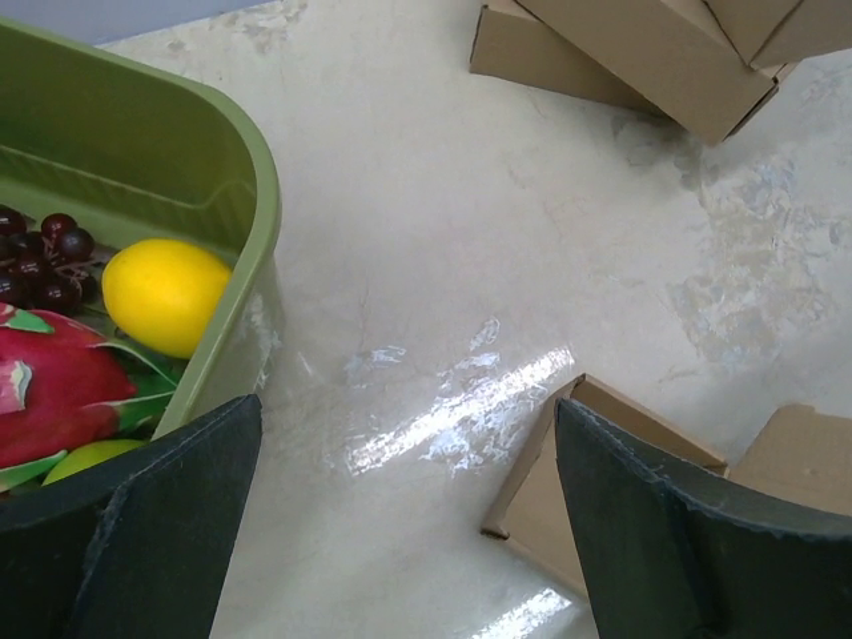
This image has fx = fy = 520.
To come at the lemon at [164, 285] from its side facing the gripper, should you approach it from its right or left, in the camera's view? right
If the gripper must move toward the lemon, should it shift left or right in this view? left
